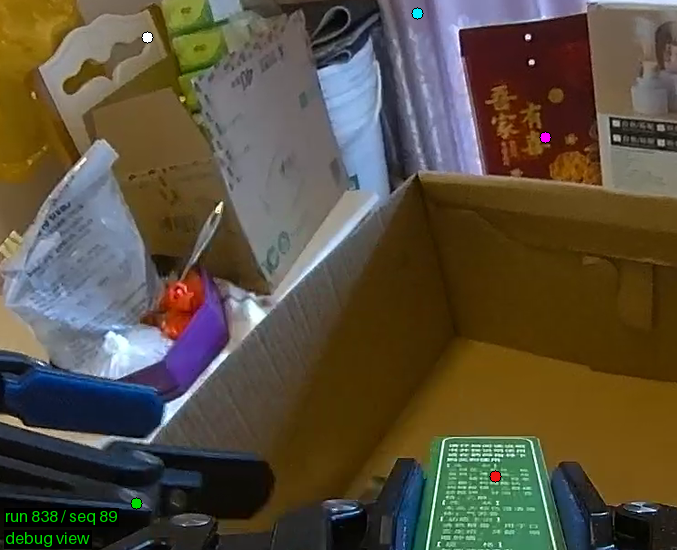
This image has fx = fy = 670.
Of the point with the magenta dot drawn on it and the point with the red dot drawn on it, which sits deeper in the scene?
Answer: the point with the magenta dot drawn on it
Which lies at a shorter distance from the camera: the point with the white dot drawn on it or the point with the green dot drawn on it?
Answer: the point with the green dot drawn on it
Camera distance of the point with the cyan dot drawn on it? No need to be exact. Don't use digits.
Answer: one hundred forty-seven centimetres
